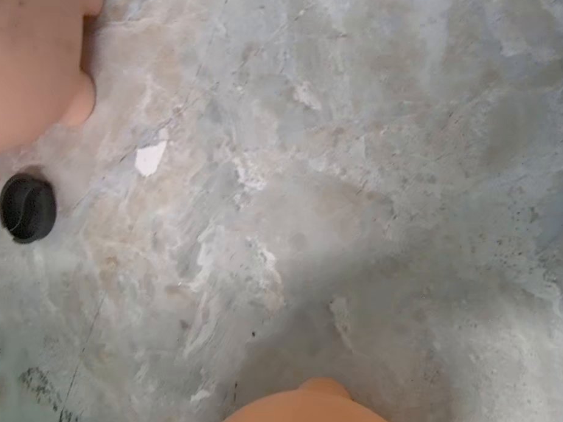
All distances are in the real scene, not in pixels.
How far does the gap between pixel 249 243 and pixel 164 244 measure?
0.150 ft

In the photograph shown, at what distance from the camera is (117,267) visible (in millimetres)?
216

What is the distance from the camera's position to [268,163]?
19.2 centimetres

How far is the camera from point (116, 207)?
21.9 cm

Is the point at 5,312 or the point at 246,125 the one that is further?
the point at 5,312

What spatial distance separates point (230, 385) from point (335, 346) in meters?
0.056

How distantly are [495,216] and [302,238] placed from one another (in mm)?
80

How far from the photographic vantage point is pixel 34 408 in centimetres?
22.9

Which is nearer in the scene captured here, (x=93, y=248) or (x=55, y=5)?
(x=55, y=5)

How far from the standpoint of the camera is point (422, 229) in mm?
167

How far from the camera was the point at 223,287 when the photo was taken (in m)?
0.195

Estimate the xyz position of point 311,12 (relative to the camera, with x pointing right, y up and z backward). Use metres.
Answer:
(0.014, 0.080, -0.190)

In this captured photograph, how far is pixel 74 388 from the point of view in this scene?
221 mm

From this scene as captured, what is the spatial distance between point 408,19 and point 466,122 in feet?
0.154

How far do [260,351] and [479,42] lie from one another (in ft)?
0.500

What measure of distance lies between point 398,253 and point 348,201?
30 mm

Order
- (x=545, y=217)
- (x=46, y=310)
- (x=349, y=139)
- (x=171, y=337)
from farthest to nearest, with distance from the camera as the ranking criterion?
1. (x=46, y=310)
2. (x=171, y=337)
3. (x=349, y=139)
4. (x=545, y=217)

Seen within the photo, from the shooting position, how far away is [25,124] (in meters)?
0.195

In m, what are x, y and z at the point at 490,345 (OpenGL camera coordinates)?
(0.084, -0.050, -0.155)

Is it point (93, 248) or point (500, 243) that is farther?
point (93, 248)

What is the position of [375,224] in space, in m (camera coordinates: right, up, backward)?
(0.041, -0.006, -0.174)

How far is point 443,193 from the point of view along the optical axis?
0.544 ft

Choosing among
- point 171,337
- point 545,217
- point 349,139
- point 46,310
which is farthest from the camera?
point 46,310
